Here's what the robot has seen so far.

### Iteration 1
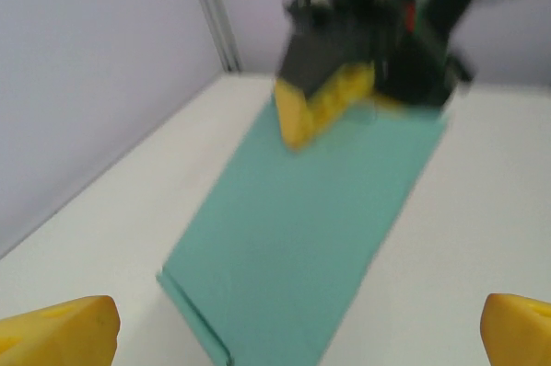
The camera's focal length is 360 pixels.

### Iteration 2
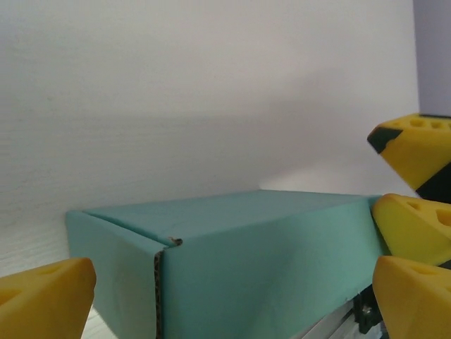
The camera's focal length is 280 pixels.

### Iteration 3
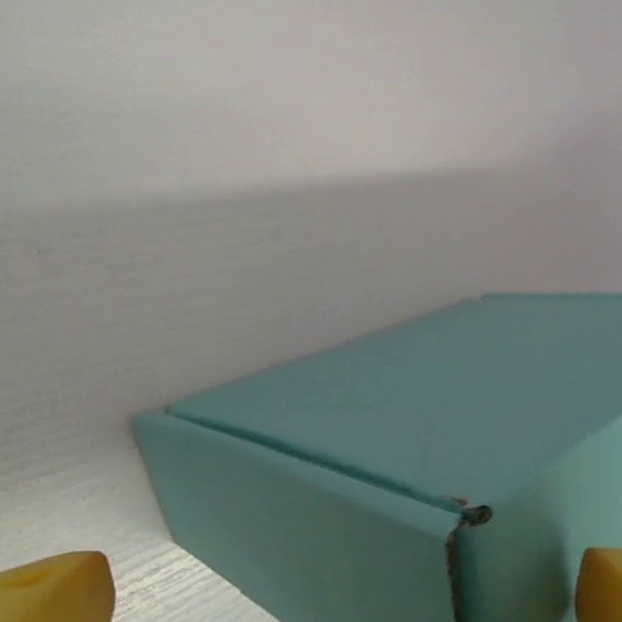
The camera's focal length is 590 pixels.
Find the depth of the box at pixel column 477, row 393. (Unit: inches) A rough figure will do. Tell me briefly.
Depth: 5 inches.
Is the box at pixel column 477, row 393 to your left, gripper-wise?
nope

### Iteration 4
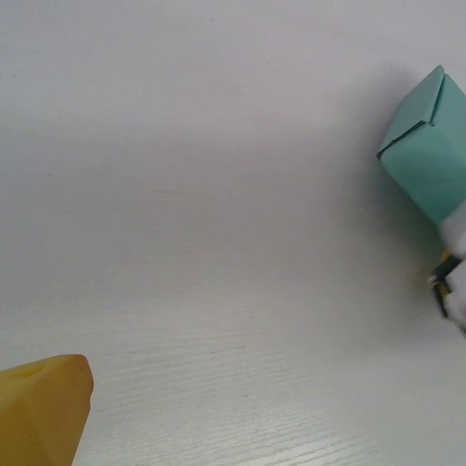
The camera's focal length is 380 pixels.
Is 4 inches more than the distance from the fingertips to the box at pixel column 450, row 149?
nope
